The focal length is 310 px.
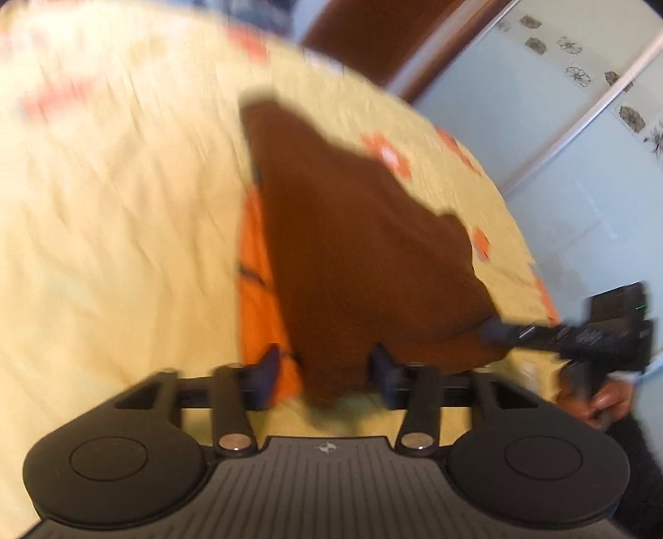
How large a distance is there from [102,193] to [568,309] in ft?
3.55

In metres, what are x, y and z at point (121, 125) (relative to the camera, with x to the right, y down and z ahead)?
(-0.172, -0.128, 0.196)

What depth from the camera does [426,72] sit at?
132.5cm

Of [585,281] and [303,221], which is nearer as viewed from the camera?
[303,221]

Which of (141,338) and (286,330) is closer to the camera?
(141,338)

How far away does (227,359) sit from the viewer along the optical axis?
6.48 inches

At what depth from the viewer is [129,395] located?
7.4cm

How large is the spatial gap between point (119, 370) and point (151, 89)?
27.7 cm

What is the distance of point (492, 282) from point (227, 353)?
0.39m

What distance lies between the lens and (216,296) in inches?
7.10

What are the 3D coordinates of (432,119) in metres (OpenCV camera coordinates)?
(0.543, -0.801, 1.365)

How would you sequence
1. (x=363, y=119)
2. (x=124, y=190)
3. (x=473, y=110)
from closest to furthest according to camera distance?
(x=124, y=190) → (x=363, y=119) → (x=473, y=110)

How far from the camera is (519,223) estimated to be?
36.36 inches

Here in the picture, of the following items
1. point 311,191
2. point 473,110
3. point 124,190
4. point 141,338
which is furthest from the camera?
point 473,110

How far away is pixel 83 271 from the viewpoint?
0.441ft

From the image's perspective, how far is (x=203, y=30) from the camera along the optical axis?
0.38 m

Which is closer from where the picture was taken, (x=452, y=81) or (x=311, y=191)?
(x=311, y=191)

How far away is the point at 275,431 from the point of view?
0.16 metres

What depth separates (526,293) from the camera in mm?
484

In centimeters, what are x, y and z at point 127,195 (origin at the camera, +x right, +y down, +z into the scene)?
(-13.5, -5.5, 17.4)

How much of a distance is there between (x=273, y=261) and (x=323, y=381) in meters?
0.09

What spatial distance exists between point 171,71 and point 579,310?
3.627 feet

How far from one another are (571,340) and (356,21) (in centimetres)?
268.5
